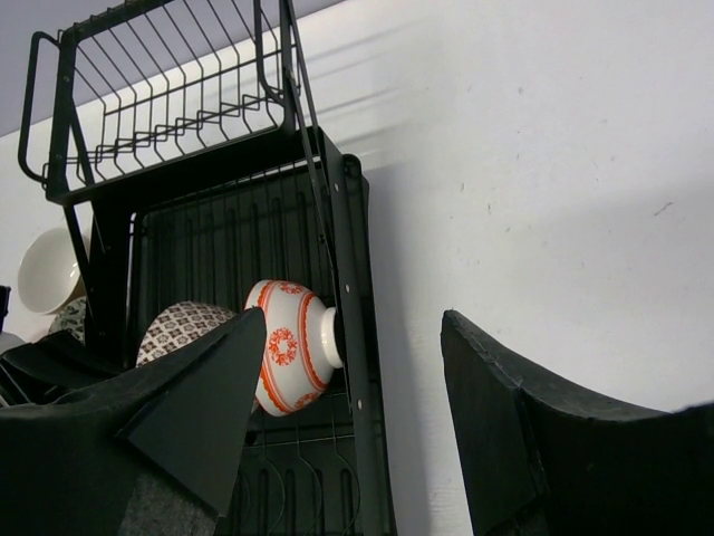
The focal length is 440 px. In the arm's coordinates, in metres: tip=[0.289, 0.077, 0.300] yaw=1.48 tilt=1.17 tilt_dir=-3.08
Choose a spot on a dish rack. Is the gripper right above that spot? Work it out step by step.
Dish rack: at (204, 164)
Going straight down, the gripper lands at: (469, 361)
Error right in the picture: about -0.219 m
Error up in the picture: about 0.180 m
Picture right, in the arm's axes = (cos(yaw), sin(yaw)) = (cos(1.48), sin(1.48)) = (0.091, 0.996)
Picture up, in the arm's axes = (-sin(yaw), cos(yaw)) = (-0.996, 0.091)
Move = error right * picture right + error up * picture up = -0.219 * (0.091, 0.996) + 0.180 * (-0.996, 0.091) = (-0.199, -0.202) m
Target = tip + move = (0.289, 0.077) + (-0.199, -0.202) = (0.090, -0.125) m
Length of the move = sqrt((-0.199)^2 + (-0.202)^2) = 0.284 m
Lined up (within 0.02 m)? 0.284 >= 0.02, so no
